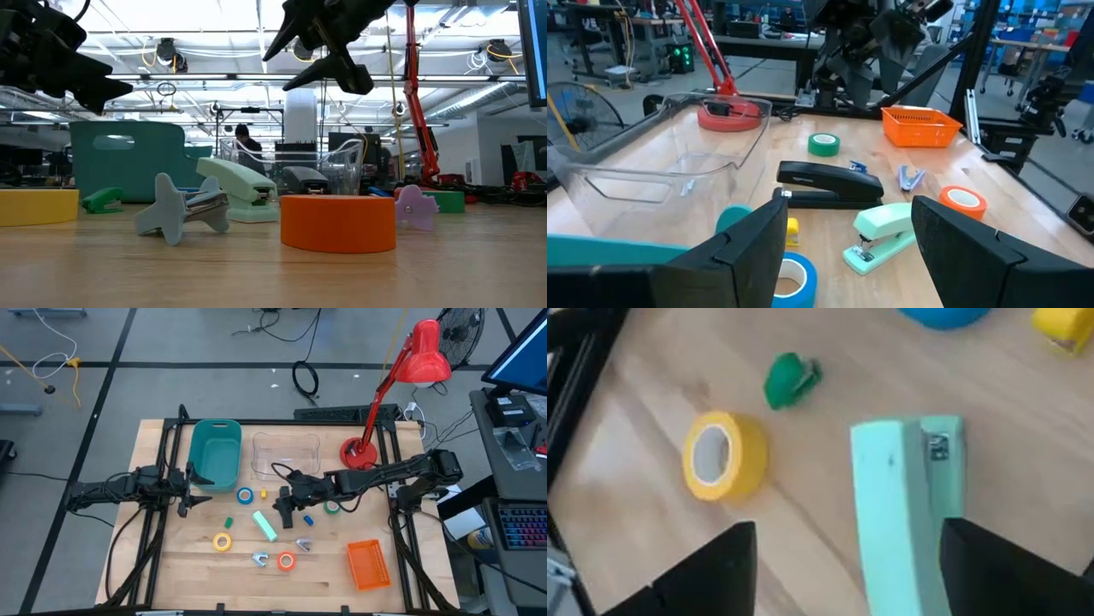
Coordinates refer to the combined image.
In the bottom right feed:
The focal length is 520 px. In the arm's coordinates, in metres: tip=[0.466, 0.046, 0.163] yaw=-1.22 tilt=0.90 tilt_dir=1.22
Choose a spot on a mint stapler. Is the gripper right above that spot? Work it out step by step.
Mint stapler: pixel (912, 541)
Going straight down, the gripper lands at: (1080, 541)
Error right in the picture ≈ -0.052 m
Error up in the picture ≈ 0.000 m
Picture right, in the arm's axes = (cos(yaw), sin(yaw)) = (cos(-1.22), sin(-1.22)) = (0.344, -0.939)
Picture up, in the arm's axes = (-sin(yaw), cos(yaw)) = (0.939, 0.344)
Move = error right · picture right + error up · picture up = -0.052 · (0.344, -0.939) + 0.000 · (0.939, 0.344) = (-0.018, 0.049) m
Target = tip + move = (0.466, 0.046) + (-0.018, 0.049) = (0.448, 0.095) m
Distance to move = √((-0.018)² + 0.049²) = 0.052 m
Lined up (within 0.02 m)? 0.052 ≥ 0.02, so no
